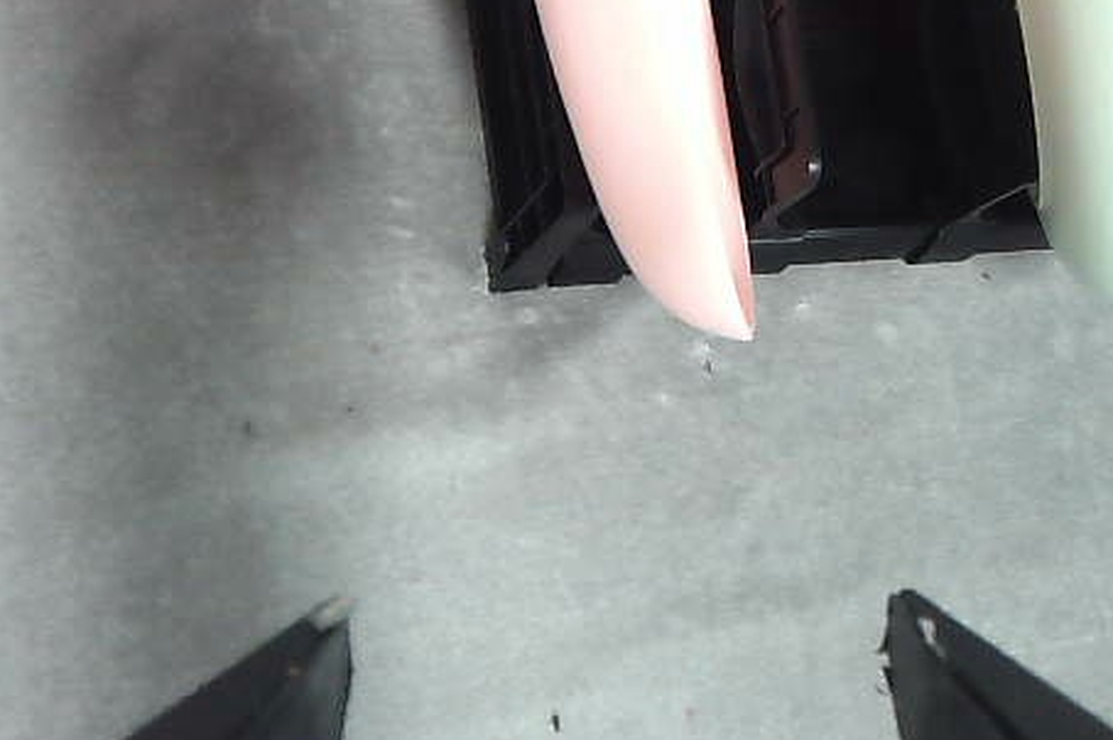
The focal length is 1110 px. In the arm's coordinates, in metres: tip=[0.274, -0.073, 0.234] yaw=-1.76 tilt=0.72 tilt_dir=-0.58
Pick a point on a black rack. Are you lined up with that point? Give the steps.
Black rack: at (873, 55)
Going straight down, the gripper lands at: (387, 680)
Gap right in the picture ≈ 0.160 m
Gap up in the picture ≈ 0.220 m
Picture right, in the arm's axes = (cos(yaw), sin(yaw)) = (cos(-1.76), sin(-1.76)) = (-0.188, -0.982)
Picture up, in the arm's axes = (-sin(yaw), cos(yaw)) = (0.982, -0.188)
Move = gap right * picture right + gap up * picture up = 0.160 * (-0.188, -0.982) + 0.220 * (0.982, -0.188) = (0.186, -0.198) m
Goal = tip + move = (0.274, -0.073) + (0.186, -0.198) = (0.460, -0.271) m
Distance to move = sqrt(0.186^2 + (-0.198)^2) = 0.272 m
Lined up (within 0.02 m)? 0.272 >= 0.02, so no
